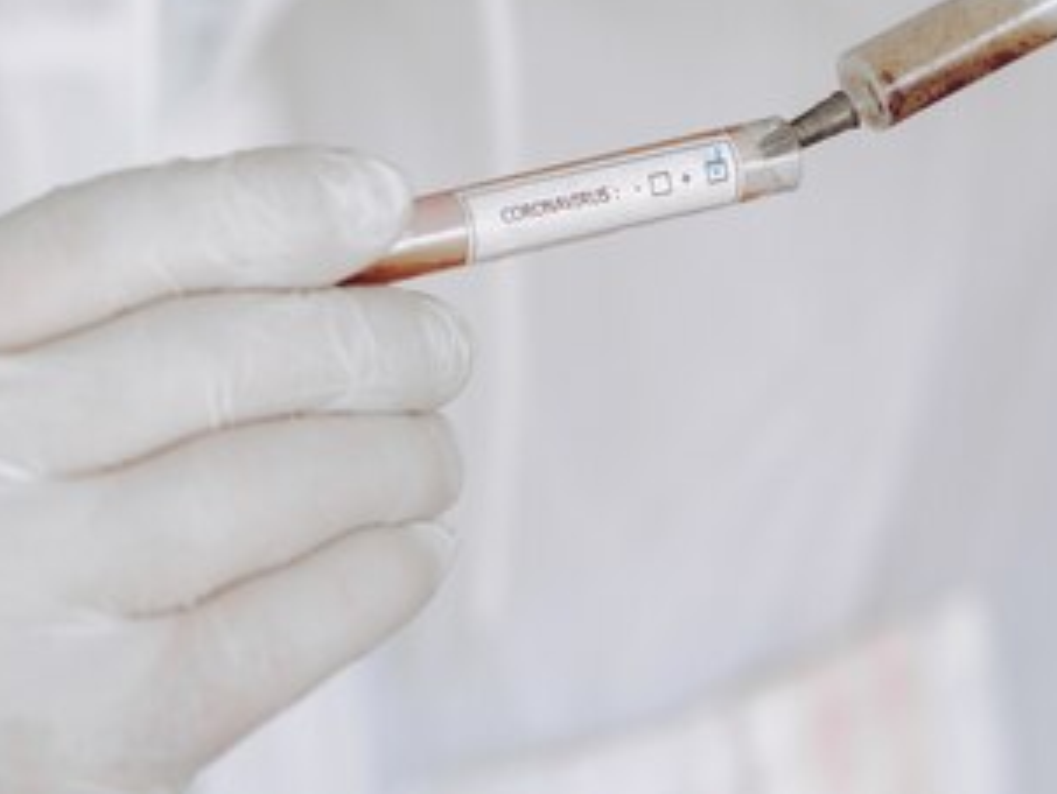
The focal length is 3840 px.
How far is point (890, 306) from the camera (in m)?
0.85
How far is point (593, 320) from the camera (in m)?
0.83
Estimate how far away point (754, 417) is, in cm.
83.7
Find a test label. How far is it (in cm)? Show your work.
Pixel: (600, 197)
Opposite edges: (470, 225), (736, 166)
Size in the image = √((736 − 470)² + (225 − 166)²) = 272 px
True size ≈ 4.3 cm
Distance = focal length × true size ÷ size in the image = 3840 × 4.3 ÷ 272 = 60.7 cm
